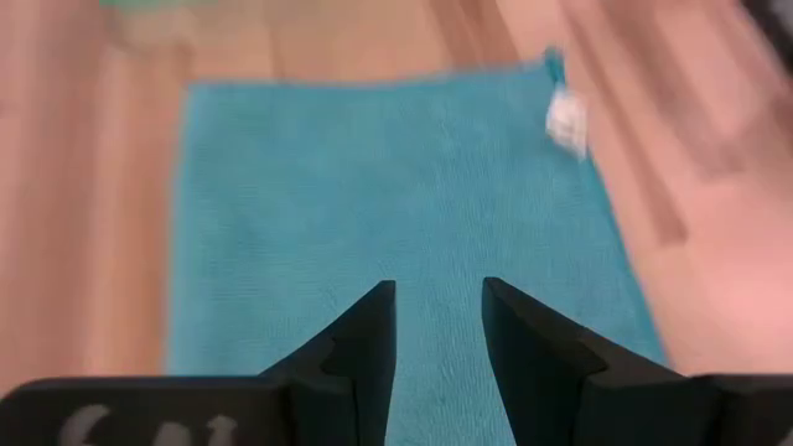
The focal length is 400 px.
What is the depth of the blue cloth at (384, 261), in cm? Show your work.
Actual span: about 21.8 cm
Endpoints: (172, 279), (620, 242)
Span in the image = sqrt((620 - 172)^2 + (279 - 242)^2) = 450 px
Depth = focal length * actual span / span in the image = 400 * 21.8 / 450 = 19.4 cm
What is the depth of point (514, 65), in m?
0.236
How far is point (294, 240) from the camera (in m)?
0.195
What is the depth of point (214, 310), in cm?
18.4
